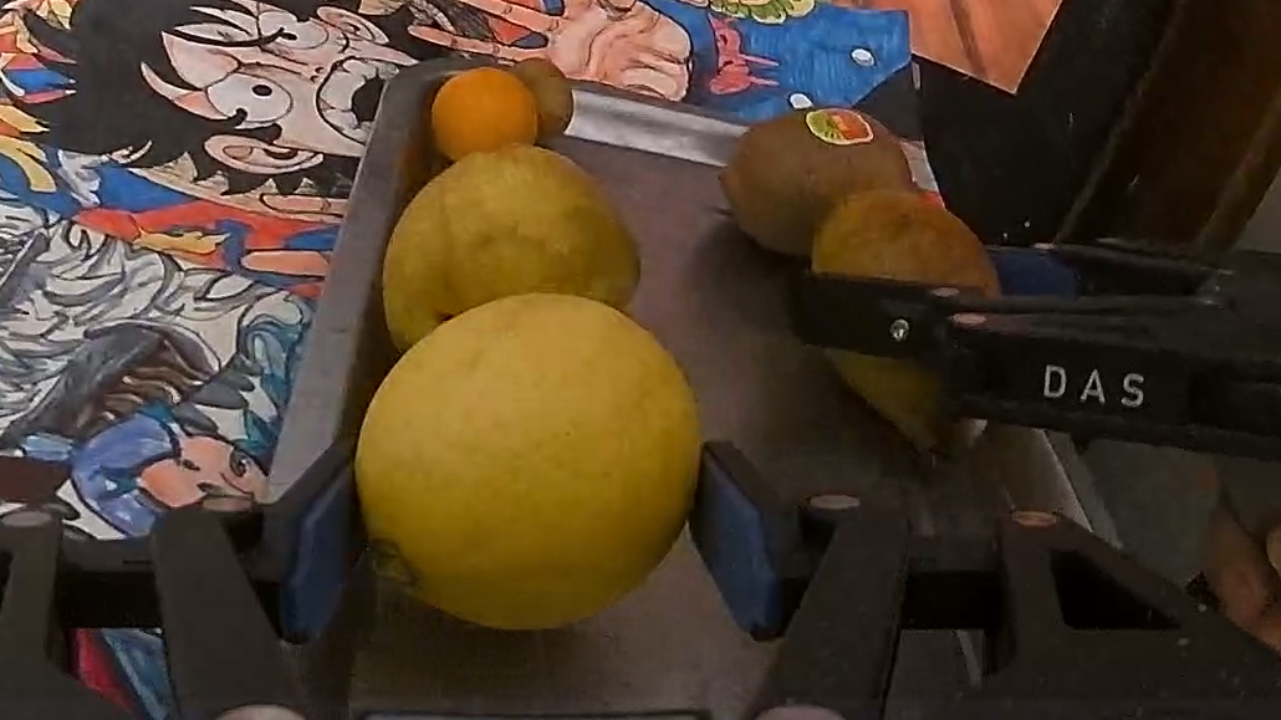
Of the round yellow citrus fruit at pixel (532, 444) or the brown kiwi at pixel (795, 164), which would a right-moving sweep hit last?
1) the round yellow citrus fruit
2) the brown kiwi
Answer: 2
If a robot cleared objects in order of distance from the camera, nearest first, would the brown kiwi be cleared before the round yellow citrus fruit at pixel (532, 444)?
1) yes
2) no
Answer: 2
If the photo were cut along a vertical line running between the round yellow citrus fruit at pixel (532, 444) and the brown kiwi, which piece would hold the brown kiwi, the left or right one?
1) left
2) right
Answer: 2
